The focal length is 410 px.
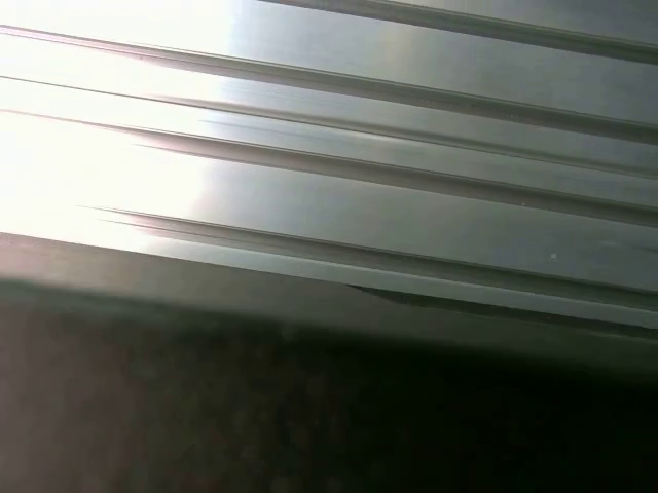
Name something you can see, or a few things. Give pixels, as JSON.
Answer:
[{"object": "ribbed table", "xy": [411, 205]}]

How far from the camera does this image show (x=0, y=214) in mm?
185
